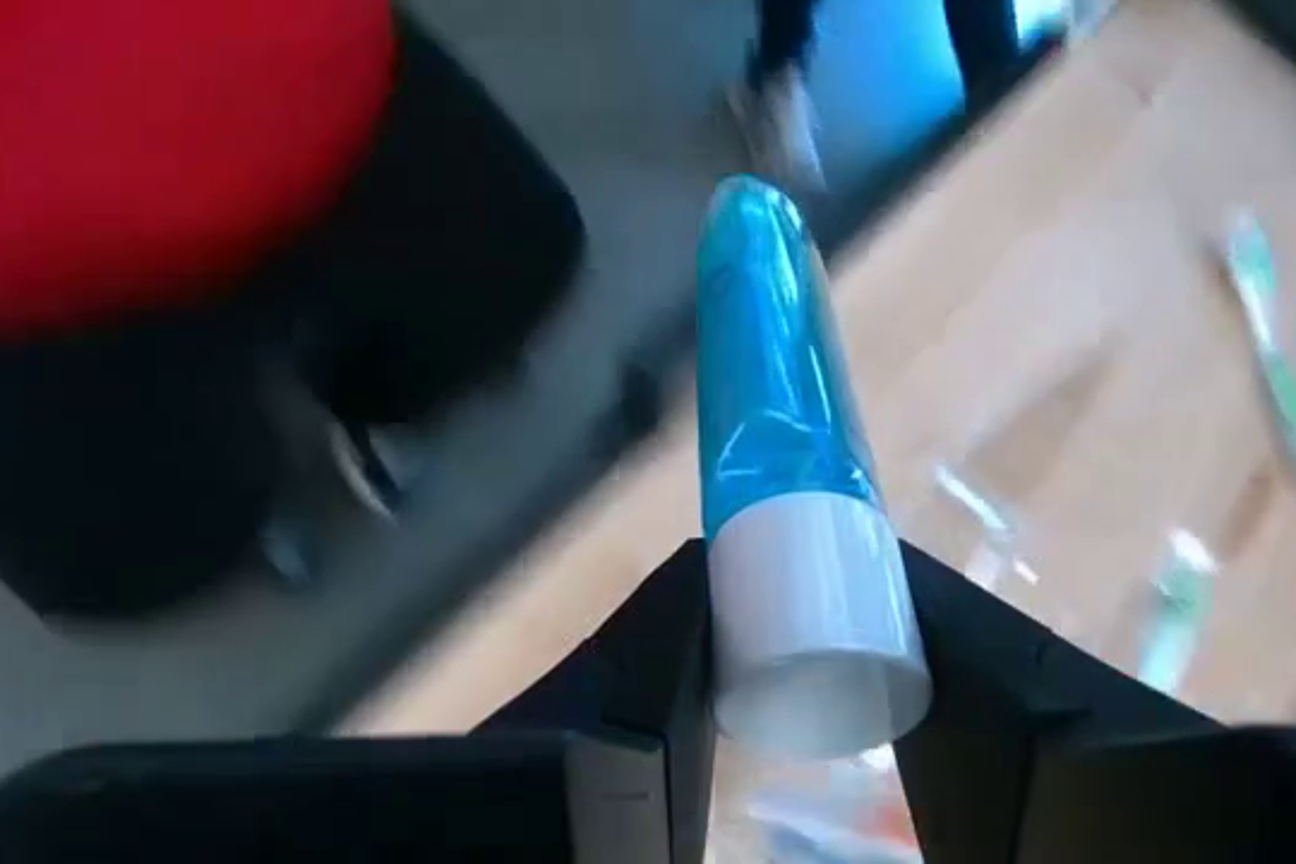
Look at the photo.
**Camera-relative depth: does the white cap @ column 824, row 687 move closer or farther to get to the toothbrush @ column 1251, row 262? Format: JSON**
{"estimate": "farther"}

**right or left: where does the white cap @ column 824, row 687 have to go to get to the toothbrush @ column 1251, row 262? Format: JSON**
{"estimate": "right"}

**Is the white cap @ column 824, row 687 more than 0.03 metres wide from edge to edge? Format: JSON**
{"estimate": false}

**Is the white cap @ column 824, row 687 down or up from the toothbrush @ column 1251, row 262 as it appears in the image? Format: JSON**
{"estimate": "down"}

